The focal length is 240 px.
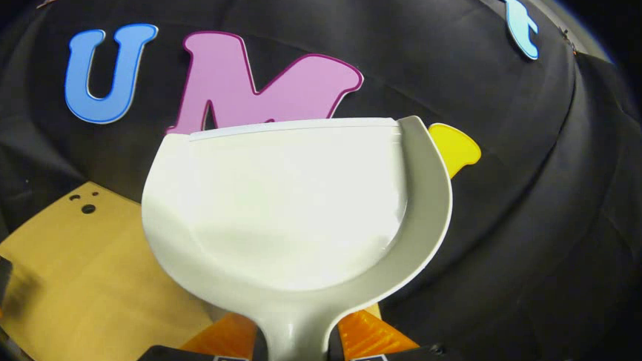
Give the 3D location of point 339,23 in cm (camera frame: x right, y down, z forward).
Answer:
(4.6, -35.2, 37.0)

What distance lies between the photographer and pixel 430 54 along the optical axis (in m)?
0.409

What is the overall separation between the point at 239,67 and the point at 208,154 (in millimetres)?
353

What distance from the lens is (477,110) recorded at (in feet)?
1.550

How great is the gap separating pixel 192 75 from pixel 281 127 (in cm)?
40.4

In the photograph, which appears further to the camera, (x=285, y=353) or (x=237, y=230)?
(x=237, y=230)

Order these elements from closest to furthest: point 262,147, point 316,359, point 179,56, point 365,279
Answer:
point 316,359, point 365,279, point 262,147, point 179,56

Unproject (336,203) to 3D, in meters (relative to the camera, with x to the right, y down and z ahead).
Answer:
(0.010, 0.017, 0.155)

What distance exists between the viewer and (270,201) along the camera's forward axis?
0.156 metres

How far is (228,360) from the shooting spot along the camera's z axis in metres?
0.056

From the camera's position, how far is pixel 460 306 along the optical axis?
0.667 m

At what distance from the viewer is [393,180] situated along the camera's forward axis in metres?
0.161

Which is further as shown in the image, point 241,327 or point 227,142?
point 227,142

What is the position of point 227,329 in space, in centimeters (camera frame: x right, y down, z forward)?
(-4.2, 8.0, 8.5)

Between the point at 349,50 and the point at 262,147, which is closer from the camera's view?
the point at 262,147

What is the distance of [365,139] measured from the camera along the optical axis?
0.171 meters

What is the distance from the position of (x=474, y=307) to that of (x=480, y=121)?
74.2 centimetres

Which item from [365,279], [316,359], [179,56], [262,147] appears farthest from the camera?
[179,56]

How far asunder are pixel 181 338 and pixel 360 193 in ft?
1.540

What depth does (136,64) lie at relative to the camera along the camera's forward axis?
369mm

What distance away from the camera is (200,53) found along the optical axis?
38.3 centimetres

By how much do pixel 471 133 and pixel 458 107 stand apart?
0.297 feet

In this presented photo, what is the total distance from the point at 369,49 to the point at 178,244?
48.9 centimetres
